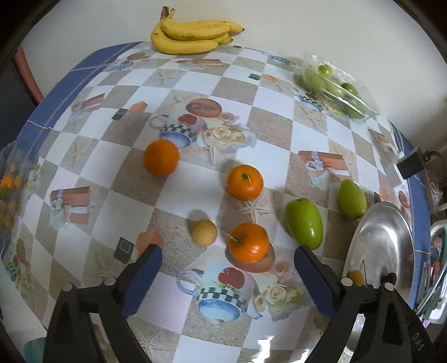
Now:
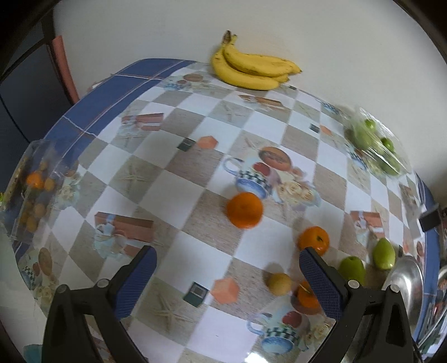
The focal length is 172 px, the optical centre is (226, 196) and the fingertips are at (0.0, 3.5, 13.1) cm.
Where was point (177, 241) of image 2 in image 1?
[107, 200]
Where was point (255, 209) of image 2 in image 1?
[164, 153]
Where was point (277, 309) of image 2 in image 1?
[208, 265]
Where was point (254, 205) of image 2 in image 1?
[163, 150]
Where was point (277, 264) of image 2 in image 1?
[200, 211]
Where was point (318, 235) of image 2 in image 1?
[243, 173]
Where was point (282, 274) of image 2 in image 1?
[206, 221]
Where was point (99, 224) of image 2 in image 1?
[53, 201]
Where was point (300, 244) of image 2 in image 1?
[227, 186]
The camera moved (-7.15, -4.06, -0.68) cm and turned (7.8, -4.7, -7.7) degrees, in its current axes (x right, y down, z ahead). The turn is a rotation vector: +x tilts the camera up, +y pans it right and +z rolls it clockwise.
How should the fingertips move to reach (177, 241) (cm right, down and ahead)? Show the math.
In image 1: (107, 200)
Lens distortion: too large to triangulate
Depth by eye: about 18.3 cm
Right of the camera: about -5.5 cm
Down from the camera: about 5.1 cm
From the fingertips = (right, down, depth) - fingertips = (-5.5, 5.1, 18.3) - (0.0, 3.5, 13.1) = (-5.5, 1.6, 5.2) cm
Between the fingers? no
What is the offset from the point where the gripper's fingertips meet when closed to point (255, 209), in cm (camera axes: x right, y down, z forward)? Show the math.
In image 1: (164, 153)
Lens distortion: small
Without the rotation = (164, 153) rotated by (-7.8, 4.7, 7.7) degrees = (185, 171)
Disparity in x = 185 - 255 = -70 px
Pixels from centre = 185 - 226 = -41 px
Depth = (focal length * move right - pixels from centre * move ahead) / disparity = (172 * (-7.15) - (-41) * (-0.68)) / (-70) = (-1229.8 - 27.88) / (-70) = -1257.68 / (-70) = 18.0 cm
Right of the camera = (x - centre x) * depth / focal length = (255 - 226) * 18.0 / 172 = 3.0 cm
Down from the camera = (y - centre y) * depth / focal length = (209 - 196) * 18.0 / 172 = 1.4 cm
From the fingertips = (right, down, depth) - fingertips = (3.0, 1.4, 18.0) - (0.0, 3.5, 13.1) = (3.0, -2.1, 4.9) cm
Between the fingers? no
